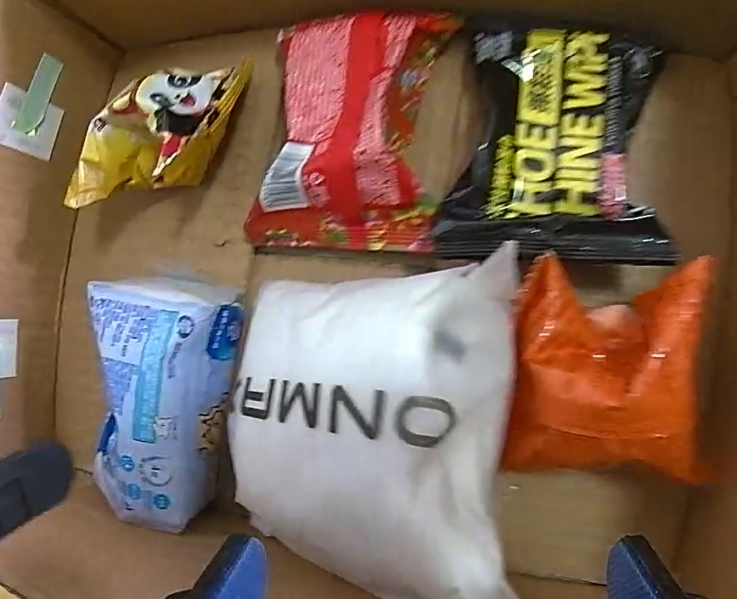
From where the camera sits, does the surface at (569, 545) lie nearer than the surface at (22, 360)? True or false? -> true
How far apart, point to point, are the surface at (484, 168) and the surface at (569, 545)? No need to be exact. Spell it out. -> one hundred fifty-six millimetres
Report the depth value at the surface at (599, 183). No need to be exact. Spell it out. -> one hundred seventy-eight millimetres
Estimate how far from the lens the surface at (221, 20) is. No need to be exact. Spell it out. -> two hundred twenty-four millimetres
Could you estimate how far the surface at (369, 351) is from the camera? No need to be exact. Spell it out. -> one hundred sixty-one millimetres
